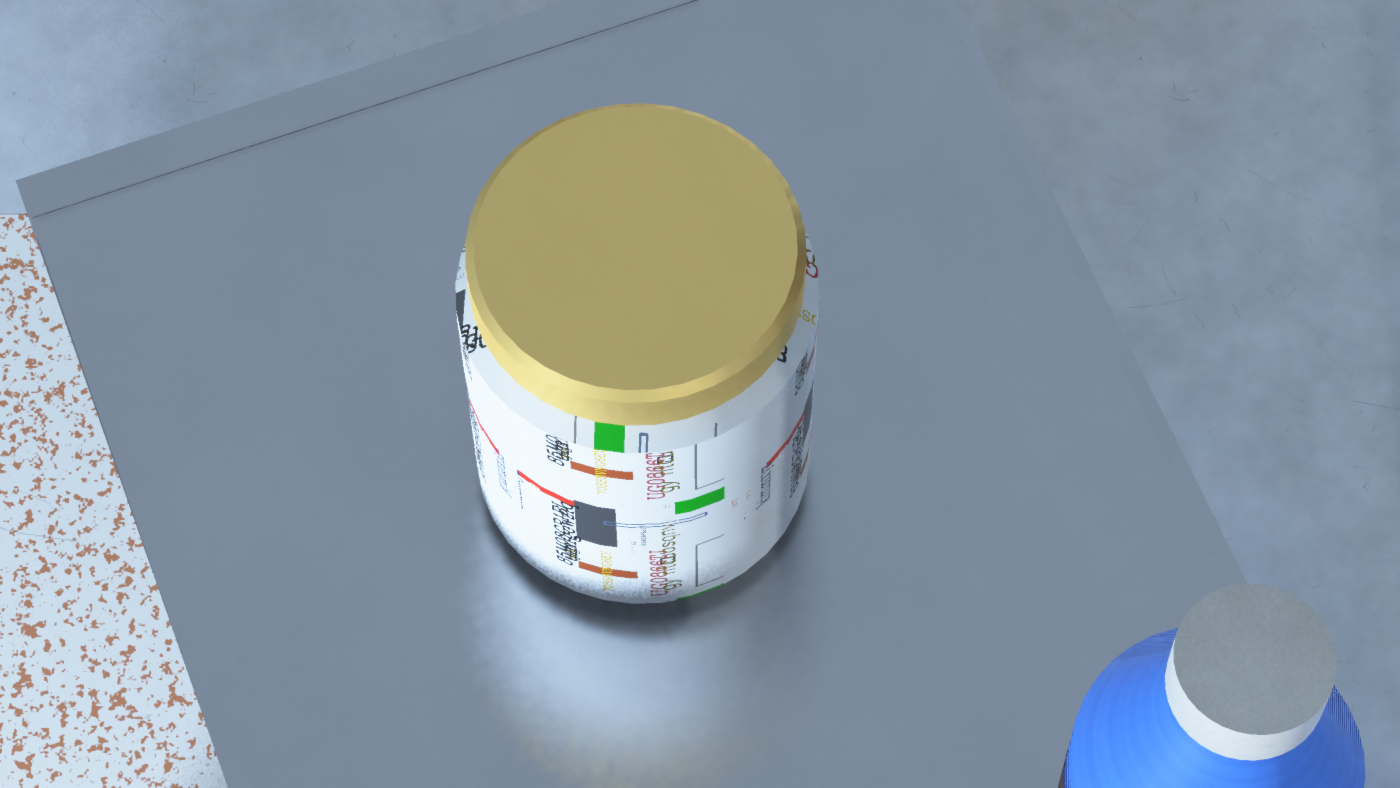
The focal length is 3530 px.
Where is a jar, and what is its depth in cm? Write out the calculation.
Pixel: (639, 351)
Edge pixels: (462, 353), (815, 353)
Span in the image = 815 − 462 = 353 px
Real span ≈ 7.7 cm
Distance = focal length × real span ÷ span in the image = 3530 × 7.7 ÷ 353 = 77.0 cm
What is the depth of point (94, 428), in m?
1.631
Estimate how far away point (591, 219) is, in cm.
76.4
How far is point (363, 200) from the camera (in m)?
0.890
